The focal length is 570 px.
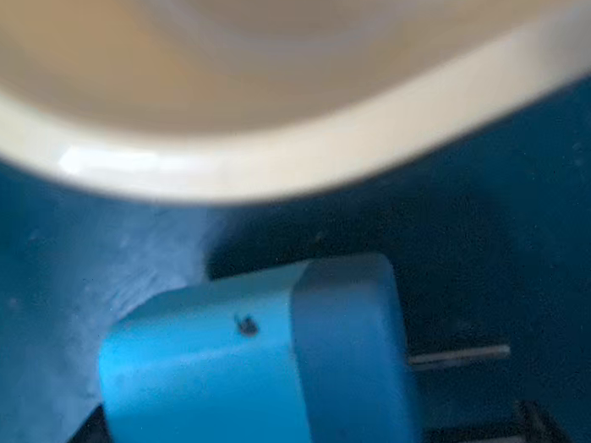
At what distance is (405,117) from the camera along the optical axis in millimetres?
49

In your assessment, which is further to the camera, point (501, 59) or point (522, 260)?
point (522, 260)

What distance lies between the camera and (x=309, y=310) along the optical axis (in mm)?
82

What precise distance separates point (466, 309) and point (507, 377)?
0.015 m

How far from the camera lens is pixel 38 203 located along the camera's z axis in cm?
12.4

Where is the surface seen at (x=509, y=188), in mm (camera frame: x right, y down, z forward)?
(42, -7, 113)

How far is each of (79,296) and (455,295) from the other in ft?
0.260

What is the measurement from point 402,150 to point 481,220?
0.071 m

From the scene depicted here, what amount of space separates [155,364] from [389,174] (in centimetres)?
5.6

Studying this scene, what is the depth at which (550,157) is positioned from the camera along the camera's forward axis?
11.1cm

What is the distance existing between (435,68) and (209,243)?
0.265 ft

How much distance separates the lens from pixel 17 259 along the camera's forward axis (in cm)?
12.7

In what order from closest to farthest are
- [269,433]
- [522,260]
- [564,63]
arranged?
1. [564,63]
2. [269,433]
3. [522,260]

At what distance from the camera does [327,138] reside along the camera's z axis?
49mm

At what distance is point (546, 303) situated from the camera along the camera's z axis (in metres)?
0.115

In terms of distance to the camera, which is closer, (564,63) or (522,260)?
(564,63)

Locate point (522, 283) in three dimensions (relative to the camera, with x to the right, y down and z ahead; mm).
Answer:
(45, 10, 115)

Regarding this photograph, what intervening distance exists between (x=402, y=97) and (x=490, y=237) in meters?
0.073

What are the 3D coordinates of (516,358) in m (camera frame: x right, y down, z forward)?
(0.043, 0.024, 0.118)

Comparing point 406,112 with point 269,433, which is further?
point 269,433

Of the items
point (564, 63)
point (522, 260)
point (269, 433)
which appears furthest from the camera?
point (522, 260)

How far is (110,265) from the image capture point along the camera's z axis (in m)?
0.125

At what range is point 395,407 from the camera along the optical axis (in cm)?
8.2
